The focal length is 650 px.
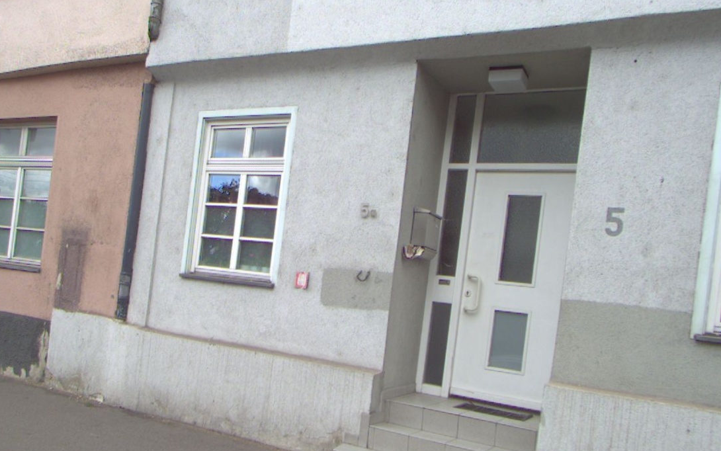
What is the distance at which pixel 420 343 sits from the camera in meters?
6.33

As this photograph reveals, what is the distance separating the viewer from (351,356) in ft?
18.8

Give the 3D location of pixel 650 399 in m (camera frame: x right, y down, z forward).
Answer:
(1.99, 1.17, 4.70)

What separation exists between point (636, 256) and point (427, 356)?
2141 millimetres

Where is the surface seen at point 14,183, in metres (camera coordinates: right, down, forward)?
(-4.44, -0.54, 8.02)

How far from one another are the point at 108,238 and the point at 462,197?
159 inches

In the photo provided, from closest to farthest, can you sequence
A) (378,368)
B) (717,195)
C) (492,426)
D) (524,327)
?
(717,195) < (492,426) < (378,368) < (524,327)

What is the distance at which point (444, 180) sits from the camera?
21.5ft

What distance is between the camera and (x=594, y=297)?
503 cm

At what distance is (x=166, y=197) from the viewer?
22.7 ft

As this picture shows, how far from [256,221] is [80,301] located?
7.49 ft

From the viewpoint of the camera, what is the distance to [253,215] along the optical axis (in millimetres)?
6817

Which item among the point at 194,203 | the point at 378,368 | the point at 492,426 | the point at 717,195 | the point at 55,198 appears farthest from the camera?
the point at 55,198

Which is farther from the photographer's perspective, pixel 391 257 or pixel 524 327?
pixel 524 327

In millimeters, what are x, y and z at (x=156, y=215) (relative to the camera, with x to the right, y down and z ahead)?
(-2212, -119, 6933)

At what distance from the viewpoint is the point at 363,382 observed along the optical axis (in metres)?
5.46

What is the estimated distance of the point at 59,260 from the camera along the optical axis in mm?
7300

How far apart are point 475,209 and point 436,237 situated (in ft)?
1.61

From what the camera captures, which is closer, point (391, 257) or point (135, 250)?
point (391, 257)

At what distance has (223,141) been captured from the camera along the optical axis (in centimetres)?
715

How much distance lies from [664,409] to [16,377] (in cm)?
684

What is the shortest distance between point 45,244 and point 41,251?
1.35 feet

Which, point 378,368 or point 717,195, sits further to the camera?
point 378,368
